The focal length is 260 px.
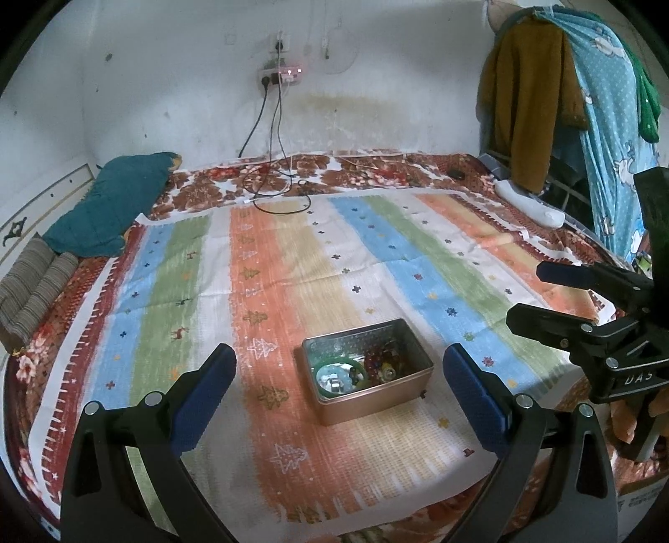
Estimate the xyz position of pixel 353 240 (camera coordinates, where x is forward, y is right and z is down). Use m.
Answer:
(0.621, 0.035, -0.086)

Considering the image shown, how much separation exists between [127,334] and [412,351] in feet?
1.568

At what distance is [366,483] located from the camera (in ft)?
0.676

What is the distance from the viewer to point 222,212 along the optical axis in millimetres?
715

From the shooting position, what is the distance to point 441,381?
32.3 centimetres

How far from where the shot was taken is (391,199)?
2.857 ft

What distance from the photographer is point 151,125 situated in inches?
29.45

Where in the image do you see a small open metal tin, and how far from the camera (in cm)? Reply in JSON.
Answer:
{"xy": [412, 392], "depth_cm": 28.7}

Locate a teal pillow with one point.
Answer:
(113,209)

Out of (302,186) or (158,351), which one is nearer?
(158,351)

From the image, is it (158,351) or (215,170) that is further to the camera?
(215,170)

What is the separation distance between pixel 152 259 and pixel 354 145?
3.231 ft

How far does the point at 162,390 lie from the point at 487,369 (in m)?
0.486

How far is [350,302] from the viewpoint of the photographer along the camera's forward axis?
453 mm

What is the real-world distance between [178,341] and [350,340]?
0.276m

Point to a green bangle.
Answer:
(334, 369)

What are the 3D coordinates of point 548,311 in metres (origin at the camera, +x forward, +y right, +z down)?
(0.100, 0.109, 0.019)

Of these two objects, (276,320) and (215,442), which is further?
(276,320)

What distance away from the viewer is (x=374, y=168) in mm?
1040

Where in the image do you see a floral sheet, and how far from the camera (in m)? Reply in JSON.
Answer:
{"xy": [334, 175], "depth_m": 0.977}

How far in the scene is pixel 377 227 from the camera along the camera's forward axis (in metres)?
0.683

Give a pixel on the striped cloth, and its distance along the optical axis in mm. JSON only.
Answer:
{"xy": [292, 272], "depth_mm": 514}
